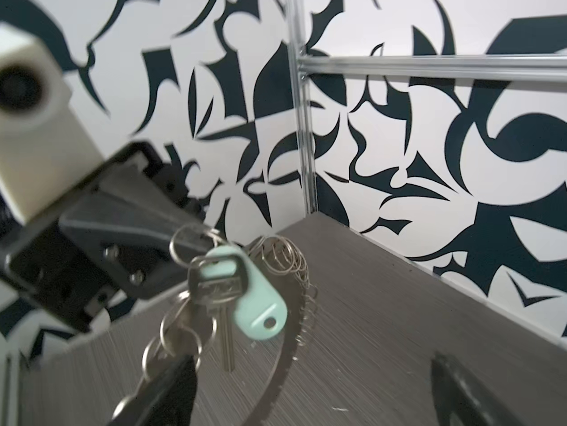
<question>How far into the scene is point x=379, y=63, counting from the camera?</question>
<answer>57.1 cm, roughly.</answer>
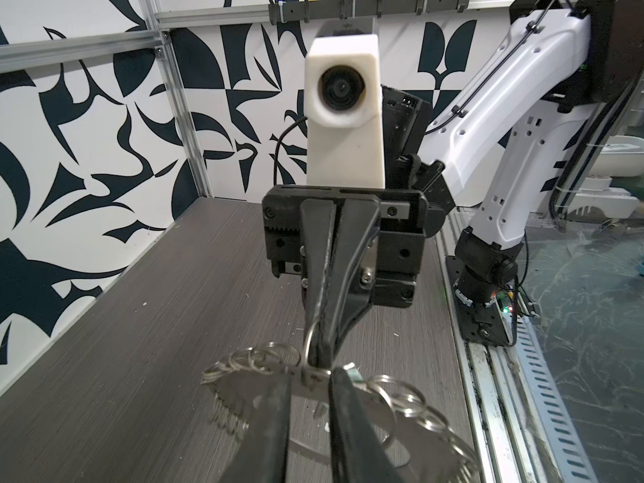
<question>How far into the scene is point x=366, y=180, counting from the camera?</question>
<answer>16.9 cm, roughly.</answer>
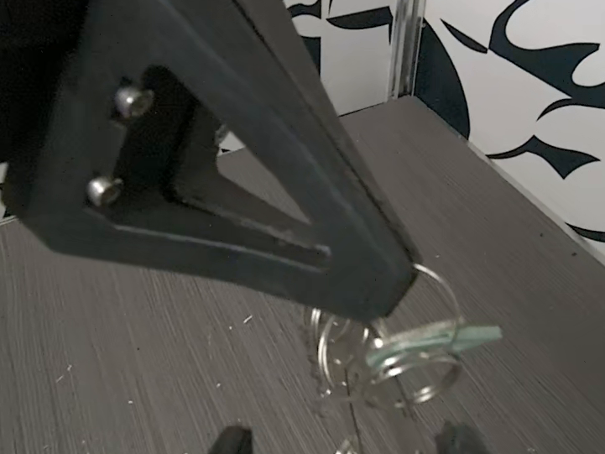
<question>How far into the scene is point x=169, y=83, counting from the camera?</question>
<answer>11.5 cm, roughly.</answer>
